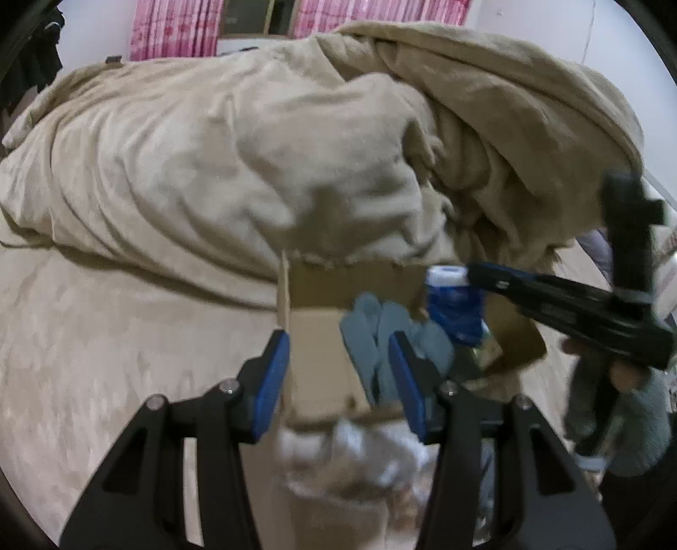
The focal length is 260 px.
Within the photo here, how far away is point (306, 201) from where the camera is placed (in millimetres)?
188

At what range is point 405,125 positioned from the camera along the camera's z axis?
0.592 feet

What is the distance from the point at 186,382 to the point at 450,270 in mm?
238

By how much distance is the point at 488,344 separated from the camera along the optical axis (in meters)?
0.234

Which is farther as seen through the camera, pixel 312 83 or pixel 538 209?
pixel 312 83

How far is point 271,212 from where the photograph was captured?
0.643ft

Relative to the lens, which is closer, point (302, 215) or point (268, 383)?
point (268, 383)

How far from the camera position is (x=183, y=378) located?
17.7 centimetres

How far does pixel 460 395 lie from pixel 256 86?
0.293m

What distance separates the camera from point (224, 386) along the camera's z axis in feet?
0.237

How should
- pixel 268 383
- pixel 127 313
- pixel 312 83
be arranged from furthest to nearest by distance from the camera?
pixel 312 83
pixel 127 313
pixel 268 383

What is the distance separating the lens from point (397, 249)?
0.231 m

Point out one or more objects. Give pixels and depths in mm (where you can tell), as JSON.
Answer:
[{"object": "big beige duvet", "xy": [253, 148], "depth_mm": 183}, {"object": "open cardboard box", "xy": [313, 279], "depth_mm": 219}, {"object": "beige bed sheet", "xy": [105, 360]}]

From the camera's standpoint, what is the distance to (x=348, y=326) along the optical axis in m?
0.234

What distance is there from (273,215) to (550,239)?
33.4cm

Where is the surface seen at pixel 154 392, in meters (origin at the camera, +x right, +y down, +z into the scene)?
(-0.151, 0.098, 0.160)

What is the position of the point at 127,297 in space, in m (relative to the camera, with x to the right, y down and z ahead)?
(-0.220, 0.025, 0.208)
